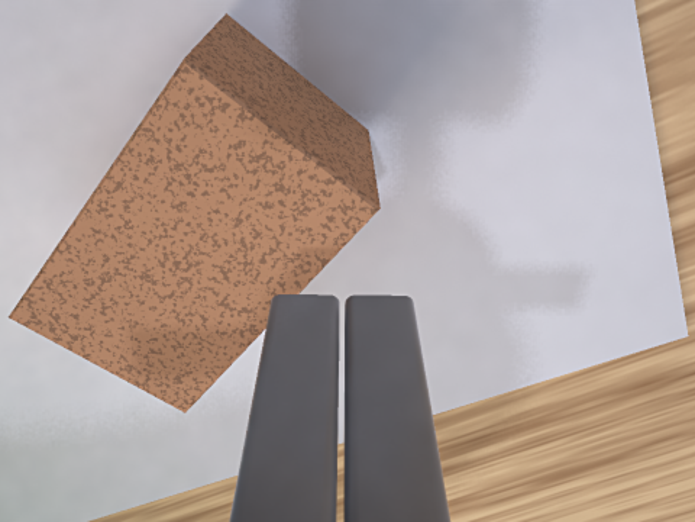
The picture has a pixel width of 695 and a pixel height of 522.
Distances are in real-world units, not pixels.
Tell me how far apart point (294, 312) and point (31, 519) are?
270mm

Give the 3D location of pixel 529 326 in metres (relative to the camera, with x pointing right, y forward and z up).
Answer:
(0.075, 0.249, -0.027)

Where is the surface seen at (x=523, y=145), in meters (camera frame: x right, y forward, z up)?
(0.061, 0.209, 0.040)

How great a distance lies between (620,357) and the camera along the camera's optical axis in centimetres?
26.2

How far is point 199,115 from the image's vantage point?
0.139 m

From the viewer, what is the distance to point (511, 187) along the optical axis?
21.7 cm

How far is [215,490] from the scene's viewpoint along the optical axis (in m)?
0.301

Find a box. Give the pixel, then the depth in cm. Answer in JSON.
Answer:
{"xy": [206, 221], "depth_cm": 15.2}

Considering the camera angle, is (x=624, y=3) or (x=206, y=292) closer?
(x=206, y=292)

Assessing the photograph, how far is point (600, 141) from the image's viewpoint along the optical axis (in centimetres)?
20.9

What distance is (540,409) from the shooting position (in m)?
0.277

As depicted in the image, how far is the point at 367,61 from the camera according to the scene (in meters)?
0.193

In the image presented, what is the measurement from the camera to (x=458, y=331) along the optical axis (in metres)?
0.249

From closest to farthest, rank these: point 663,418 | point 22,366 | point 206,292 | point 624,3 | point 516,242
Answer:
point 206,292
point 624,3
point 516,242
point 22,366
point 663,418

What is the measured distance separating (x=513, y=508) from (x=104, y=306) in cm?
24.0

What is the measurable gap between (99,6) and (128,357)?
10.6cm

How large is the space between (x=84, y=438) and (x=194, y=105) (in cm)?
20.1

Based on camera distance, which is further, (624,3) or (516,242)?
(516,242)
